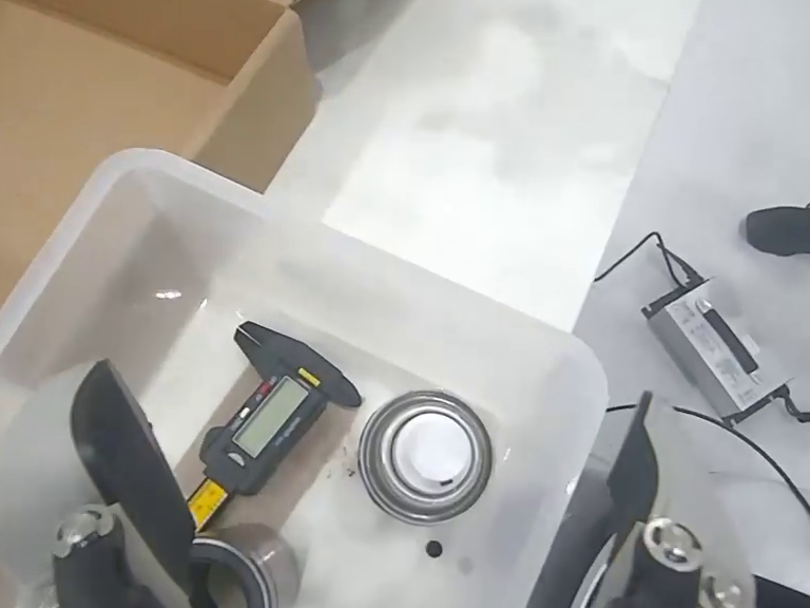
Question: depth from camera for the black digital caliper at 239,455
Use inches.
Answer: Somewhere near 9 in.

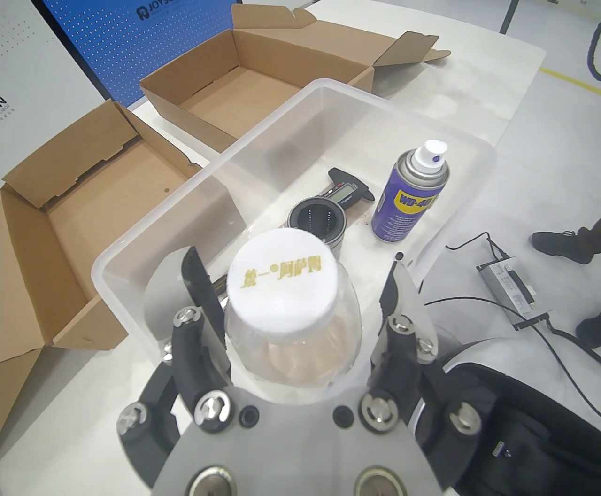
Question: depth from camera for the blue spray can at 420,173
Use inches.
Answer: Somewhere near 7 in.

